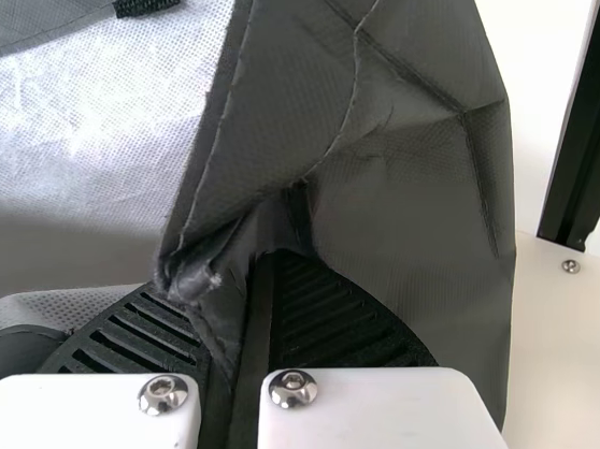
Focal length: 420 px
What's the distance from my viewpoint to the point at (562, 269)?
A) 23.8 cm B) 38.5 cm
B) 38.5 cm
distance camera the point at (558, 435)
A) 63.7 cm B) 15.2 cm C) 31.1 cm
C) 31.1 cm
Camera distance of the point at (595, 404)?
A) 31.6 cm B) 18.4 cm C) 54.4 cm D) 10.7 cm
A) 31.6 cm
